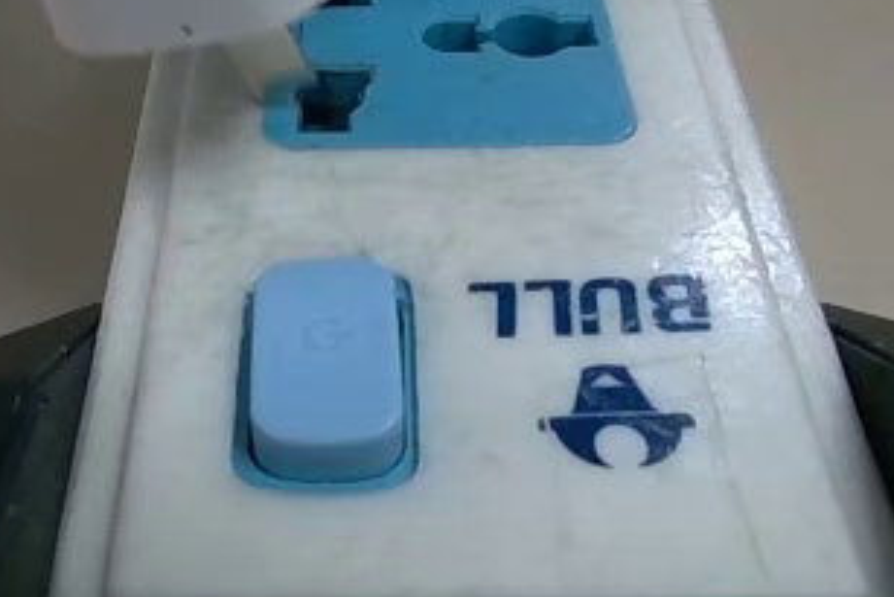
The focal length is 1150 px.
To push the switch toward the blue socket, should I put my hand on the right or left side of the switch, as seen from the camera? left
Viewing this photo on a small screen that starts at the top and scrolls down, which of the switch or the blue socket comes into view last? the switch
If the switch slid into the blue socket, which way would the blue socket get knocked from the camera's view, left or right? right
